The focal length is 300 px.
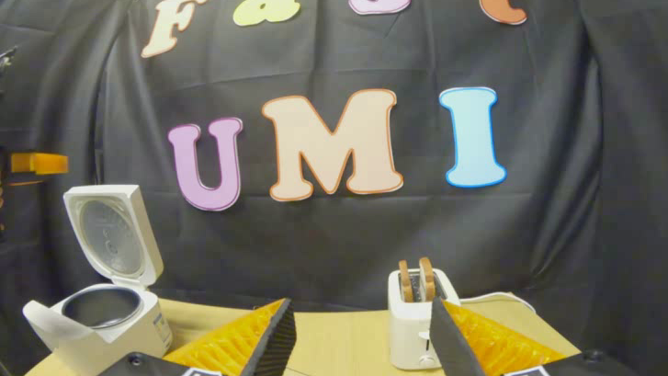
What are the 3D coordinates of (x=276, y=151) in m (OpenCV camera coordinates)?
(-0.161, -0.114, 0.793)

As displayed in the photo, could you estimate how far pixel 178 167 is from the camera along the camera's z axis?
826 mm

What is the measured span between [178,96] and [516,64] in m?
1.05

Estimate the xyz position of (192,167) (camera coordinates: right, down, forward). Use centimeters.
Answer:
(-43.4, -6.8, 82.1)

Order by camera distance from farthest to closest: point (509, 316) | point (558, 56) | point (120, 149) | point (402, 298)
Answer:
1. point (120, 149)
2. point (558, 56)
3. point (509, 316)
4. point (402, 298)

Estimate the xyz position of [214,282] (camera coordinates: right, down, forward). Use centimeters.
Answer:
(-39.4, 34.3, 85.1)

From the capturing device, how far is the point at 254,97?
78.7 cm

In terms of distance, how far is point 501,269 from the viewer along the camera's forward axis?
0.69 meters

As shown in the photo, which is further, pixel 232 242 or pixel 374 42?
pixel 232 242

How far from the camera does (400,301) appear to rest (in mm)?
478

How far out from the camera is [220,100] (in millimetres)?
797

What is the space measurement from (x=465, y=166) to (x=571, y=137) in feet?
1.20

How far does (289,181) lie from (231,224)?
23.6cm

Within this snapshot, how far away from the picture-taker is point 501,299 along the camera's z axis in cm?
64.3

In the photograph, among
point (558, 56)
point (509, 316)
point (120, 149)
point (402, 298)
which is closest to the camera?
point (402, 298)

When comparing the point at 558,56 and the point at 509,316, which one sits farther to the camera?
the point at 558,56

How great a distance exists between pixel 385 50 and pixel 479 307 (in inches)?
32.75

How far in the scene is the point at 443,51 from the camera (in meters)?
0.71

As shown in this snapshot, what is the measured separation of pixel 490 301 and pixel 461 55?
0.79 metres

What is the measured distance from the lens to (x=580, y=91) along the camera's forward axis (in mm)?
618

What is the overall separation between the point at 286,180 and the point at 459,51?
65.3 centimetres

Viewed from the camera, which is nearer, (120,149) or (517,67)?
(517,67)

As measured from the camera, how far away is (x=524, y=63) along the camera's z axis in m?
0.67
